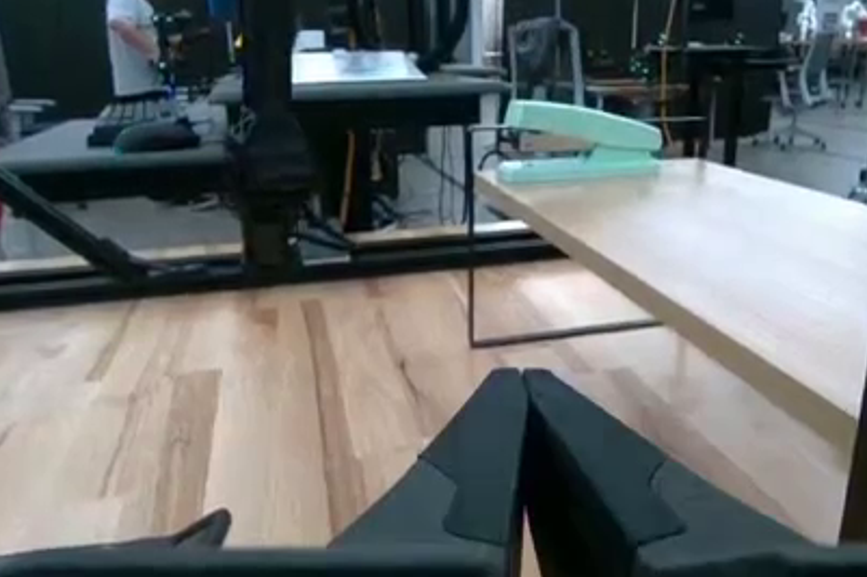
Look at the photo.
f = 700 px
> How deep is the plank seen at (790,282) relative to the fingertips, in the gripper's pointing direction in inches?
around 7.2 inches
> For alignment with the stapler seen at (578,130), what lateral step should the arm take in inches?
3.0 inches right
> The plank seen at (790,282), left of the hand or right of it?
right
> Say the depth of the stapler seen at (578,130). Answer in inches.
around 20.3 inches
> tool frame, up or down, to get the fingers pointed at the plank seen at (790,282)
down
